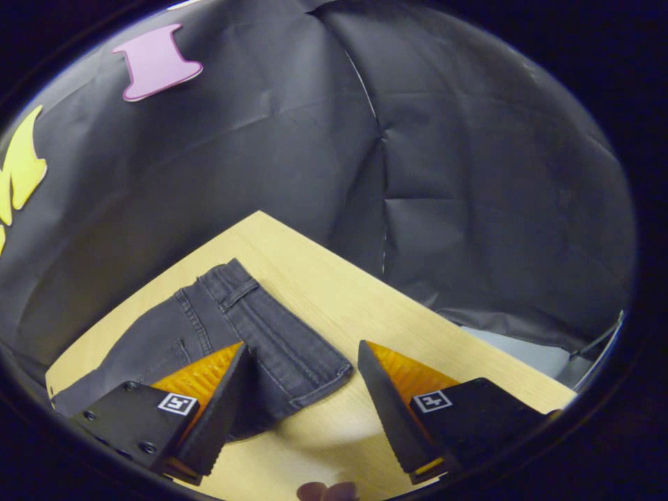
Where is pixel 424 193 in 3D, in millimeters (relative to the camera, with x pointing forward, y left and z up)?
(585, -260, 181)

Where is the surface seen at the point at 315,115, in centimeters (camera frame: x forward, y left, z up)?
(41.4, 2.8, 34.0)

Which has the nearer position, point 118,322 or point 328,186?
point 118,322

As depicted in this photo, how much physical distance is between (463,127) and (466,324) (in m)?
0.857

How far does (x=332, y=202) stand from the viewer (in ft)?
1.700

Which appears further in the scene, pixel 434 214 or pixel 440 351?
pixel 434 214

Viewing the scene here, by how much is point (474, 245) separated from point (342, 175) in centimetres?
47.8

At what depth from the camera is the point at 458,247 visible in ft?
2.126

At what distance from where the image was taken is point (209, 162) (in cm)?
34.9

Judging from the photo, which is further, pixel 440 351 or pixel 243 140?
pixel 243 140

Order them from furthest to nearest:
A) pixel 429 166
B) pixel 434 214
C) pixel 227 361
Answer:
pixel 434 214 → pixel 429 166 → pixel 227 361

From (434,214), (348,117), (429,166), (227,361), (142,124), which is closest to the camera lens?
(227,361)

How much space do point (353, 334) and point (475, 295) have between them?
0.792 metres

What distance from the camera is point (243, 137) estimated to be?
0.366 m

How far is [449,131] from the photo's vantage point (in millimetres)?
426

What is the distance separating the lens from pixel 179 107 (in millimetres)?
256

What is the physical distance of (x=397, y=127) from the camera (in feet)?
1.590

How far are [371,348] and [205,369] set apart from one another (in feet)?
0.331

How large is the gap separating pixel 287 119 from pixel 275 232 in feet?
0.946

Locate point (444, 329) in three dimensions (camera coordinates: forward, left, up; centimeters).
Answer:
(14.4, -8.5, -6.5)

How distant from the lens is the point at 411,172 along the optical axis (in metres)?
0.560

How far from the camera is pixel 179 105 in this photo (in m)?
0.255

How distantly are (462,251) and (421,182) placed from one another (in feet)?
0.949
